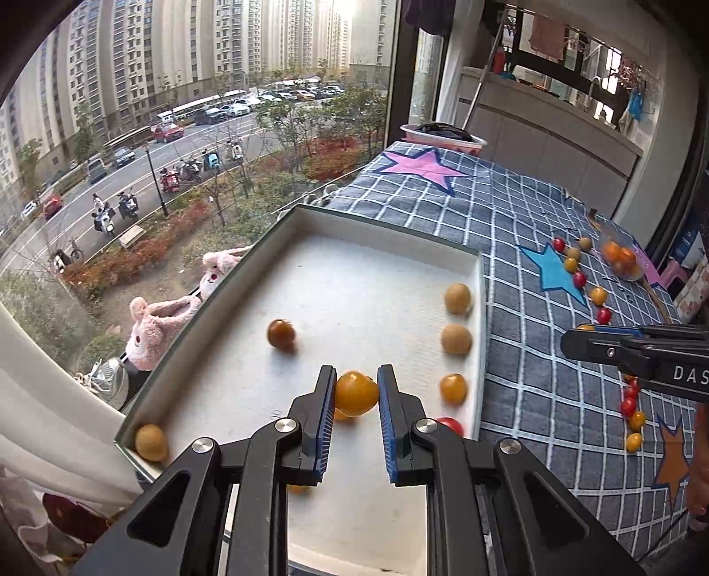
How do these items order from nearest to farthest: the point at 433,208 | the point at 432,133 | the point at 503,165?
the point at 433,208 → the point at 432,133 → the point at 503,165

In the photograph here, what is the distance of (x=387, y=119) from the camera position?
112.5 cm

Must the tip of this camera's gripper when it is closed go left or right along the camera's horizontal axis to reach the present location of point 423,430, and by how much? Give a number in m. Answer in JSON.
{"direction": "right", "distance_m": 0.020}

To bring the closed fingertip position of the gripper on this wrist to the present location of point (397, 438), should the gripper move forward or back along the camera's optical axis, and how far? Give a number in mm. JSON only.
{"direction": "back", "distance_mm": 57}

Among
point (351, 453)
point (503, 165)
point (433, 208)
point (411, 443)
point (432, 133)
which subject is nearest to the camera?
point (411, 443)

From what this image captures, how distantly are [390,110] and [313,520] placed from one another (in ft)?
4.699

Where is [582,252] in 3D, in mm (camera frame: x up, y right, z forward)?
(88, 391, 351)

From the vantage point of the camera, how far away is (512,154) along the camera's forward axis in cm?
126.3

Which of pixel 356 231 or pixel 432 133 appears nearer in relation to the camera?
pixel 356 231

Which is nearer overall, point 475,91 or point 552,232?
point 552,232

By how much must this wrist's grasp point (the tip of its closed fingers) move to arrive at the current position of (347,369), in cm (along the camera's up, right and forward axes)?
(-1.4, -0.7, 6.7)

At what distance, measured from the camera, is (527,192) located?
0.487 m

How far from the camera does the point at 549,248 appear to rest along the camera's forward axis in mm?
342

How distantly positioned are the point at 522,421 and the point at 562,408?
5.1cm

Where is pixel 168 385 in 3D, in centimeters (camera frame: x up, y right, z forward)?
(-6.0, -13.8, 15.8)

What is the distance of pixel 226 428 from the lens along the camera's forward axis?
0.158m

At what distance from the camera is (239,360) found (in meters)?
0.194

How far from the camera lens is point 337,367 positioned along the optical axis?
0.650 feet

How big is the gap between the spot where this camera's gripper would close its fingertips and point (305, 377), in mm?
73

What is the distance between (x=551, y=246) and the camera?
35.0 centimetres

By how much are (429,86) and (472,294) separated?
1792 millimetres

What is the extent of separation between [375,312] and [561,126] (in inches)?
65.29

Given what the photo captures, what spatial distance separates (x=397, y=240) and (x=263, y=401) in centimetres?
20.4

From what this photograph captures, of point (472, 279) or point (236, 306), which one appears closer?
point (236, 306)

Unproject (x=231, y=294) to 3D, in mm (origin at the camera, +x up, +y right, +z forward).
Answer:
(8, -108, 218)

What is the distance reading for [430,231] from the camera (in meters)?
0.334

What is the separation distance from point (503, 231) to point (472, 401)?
29.6 centimetres
